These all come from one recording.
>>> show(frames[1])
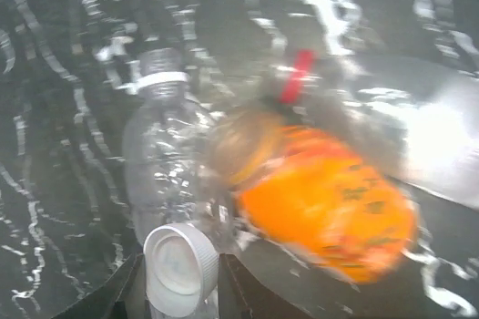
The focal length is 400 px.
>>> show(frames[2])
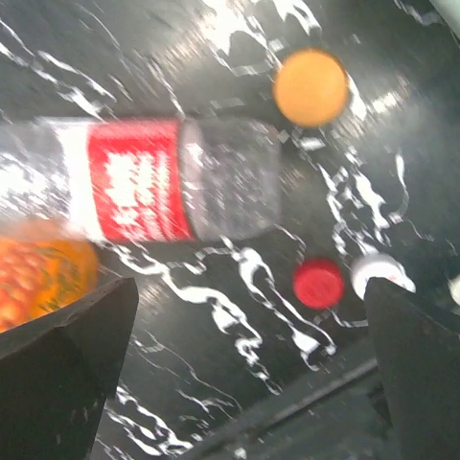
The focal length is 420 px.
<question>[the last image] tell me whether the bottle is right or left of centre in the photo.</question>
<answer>left</answer>
